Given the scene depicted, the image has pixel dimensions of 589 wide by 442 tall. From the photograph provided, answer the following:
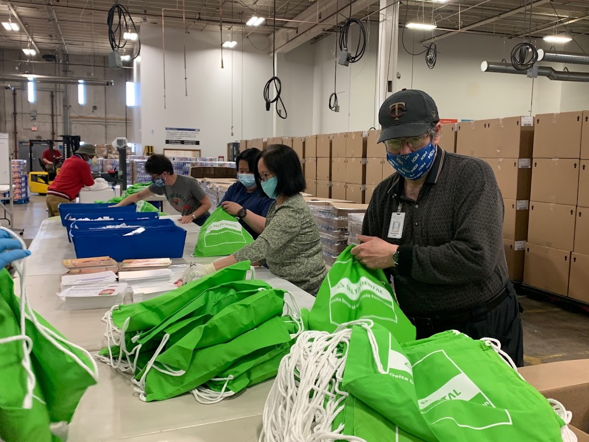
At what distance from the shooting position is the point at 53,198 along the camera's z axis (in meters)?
7.06

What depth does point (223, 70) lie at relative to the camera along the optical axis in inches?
561

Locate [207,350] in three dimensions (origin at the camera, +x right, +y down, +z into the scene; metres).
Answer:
(-0.23, 0.34, 1.30)

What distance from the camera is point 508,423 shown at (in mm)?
908

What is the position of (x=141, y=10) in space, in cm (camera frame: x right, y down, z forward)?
(-397, -543, 1286)

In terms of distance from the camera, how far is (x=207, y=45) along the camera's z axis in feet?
45.9

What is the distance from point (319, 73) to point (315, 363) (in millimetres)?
14629

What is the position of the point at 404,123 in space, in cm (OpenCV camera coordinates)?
(37, -33, 168)

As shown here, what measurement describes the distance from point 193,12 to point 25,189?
23.6 feet

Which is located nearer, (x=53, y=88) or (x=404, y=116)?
(x=404, y=116)

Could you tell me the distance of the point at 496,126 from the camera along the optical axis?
17.8 ft

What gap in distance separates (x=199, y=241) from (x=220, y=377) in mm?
1924

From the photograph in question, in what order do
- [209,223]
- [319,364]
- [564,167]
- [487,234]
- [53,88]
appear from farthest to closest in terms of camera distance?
[53,88] > [564,167] > [209,223] > [487,234] > [319,364]

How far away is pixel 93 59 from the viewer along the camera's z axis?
1945 centimetres

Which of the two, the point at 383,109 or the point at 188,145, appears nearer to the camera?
the point at 383,109

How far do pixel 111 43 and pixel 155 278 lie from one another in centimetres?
444

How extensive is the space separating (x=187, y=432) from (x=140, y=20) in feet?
47.7

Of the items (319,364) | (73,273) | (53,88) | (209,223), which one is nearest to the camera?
(319,364)

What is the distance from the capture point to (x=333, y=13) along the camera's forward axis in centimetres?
1150

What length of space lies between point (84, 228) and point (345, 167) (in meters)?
5.30

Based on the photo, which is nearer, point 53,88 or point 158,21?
point 158,21

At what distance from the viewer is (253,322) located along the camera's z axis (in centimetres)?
136

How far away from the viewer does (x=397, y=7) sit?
9047 mm
